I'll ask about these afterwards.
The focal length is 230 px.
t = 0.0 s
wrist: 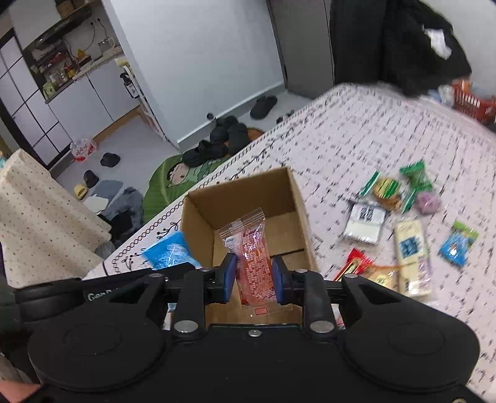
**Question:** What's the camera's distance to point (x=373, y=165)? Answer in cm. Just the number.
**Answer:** 37.5

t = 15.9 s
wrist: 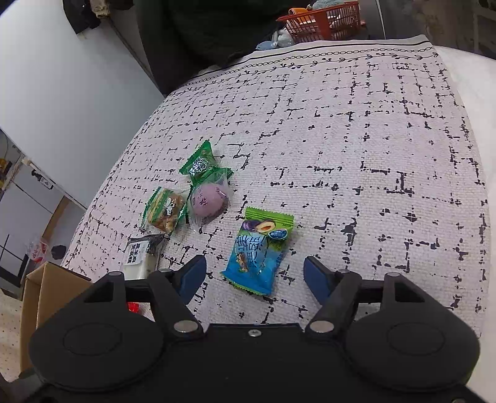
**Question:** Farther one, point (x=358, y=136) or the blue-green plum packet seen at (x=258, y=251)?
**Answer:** point (x=358, y=136)

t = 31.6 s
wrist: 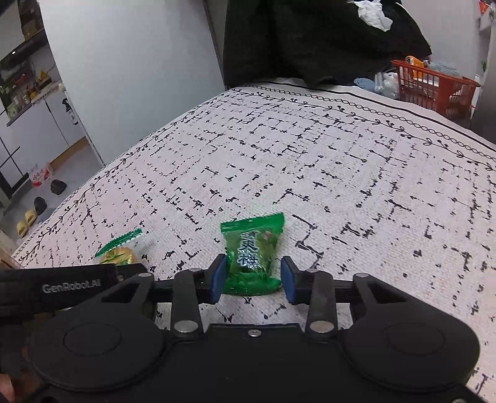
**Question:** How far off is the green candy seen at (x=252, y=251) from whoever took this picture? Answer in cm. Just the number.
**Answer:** 14.2

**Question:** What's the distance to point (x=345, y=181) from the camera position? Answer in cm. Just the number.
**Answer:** 20.4

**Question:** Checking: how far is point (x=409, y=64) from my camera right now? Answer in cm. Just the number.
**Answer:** 26.5

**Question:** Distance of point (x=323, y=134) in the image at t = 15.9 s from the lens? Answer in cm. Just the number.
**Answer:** 22.0

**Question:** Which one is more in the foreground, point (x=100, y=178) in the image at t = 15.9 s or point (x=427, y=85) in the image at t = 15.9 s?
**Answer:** point (x=427, y=85) in the image at t = 15.9 s

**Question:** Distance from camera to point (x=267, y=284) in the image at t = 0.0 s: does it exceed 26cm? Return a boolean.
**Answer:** False

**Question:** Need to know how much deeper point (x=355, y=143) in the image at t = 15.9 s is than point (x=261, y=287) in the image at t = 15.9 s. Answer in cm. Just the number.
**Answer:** 4.0

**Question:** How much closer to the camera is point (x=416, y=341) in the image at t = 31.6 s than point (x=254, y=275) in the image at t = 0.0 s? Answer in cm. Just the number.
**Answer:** 9.3

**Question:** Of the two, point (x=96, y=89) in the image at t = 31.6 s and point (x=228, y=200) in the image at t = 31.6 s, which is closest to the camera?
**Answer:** point (x=228, y=200) in the image at t = 31.6 s

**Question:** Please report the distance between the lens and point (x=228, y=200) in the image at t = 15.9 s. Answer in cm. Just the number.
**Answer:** 22.9

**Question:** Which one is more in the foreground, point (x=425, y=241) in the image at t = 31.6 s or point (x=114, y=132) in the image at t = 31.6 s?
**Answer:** point (x=425, y=241) in the image at t = 31.6 s

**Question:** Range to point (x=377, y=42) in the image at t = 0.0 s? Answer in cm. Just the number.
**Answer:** 41.2

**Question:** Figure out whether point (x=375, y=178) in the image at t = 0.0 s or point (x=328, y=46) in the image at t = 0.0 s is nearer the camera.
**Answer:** point (x=375, y=178) in the image at t = 0.0 s

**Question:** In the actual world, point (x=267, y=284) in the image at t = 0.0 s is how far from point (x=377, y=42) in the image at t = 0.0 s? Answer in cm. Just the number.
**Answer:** 61.5

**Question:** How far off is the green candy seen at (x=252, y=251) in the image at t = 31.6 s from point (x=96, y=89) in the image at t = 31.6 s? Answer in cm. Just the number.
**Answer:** 126.2

